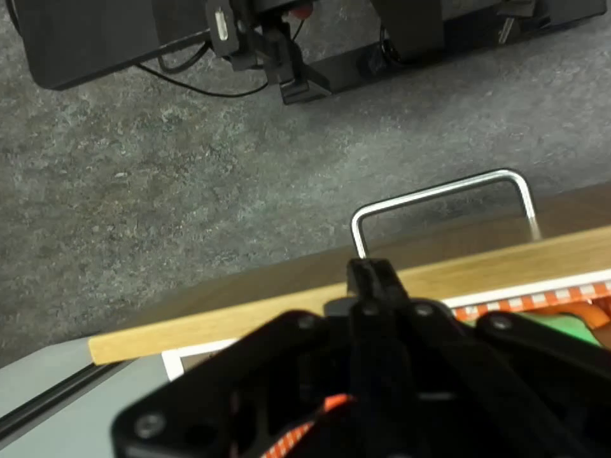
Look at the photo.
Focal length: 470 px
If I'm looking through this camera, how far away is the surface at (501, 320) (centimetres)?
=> approximately 12.2 cm
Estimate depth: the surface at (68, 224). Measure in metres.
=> approximately 1.365 m
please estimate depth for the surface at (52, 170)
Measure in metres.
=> approximately 1.349 m
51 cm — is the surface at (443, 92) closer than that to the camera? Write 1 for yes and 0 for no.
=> 0
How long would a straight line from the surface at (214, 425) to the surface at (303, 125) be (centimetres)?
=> approximately 104.2 cm
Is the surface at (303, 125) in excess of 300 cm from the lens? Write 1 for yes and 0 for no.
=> 0
